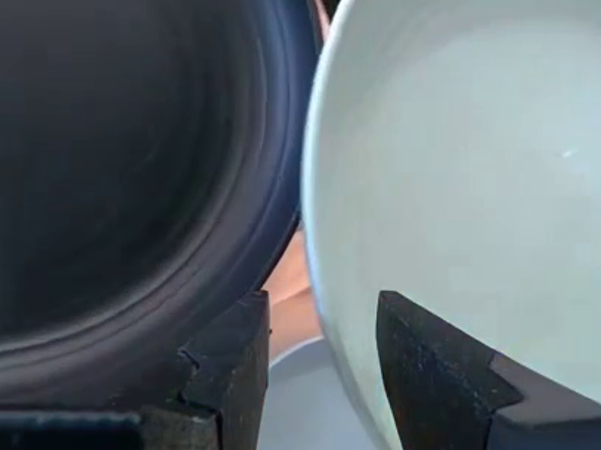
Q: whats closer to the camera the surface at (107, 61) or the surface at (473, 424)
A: The surface at (473, 424)
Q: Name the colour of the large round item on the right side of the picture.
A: It is a pale, greenish white.
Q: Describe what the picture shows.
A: A close view from above a gripper shows its two dark fingers near a large black round dish on the left and a large pale round dish on the right, with another pale rounded item and a patch of orange-pink visible between them.
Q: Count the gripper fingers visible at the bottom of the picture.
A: Two gripper fingers.
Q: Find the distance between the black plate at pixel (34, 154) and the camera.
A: 5.7 inches
